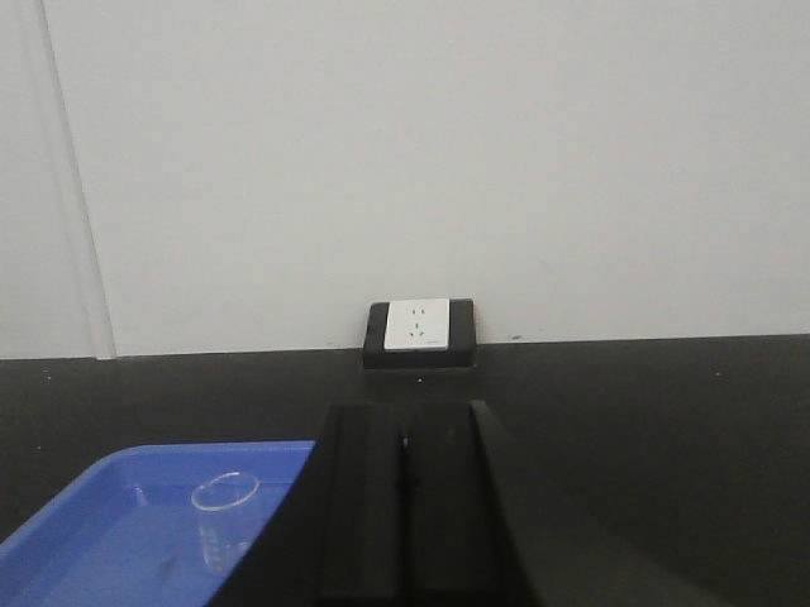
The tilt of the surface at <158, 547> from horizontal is 1°.
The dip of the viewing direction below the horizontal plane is 15°.
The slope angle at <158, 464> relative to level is 69°.
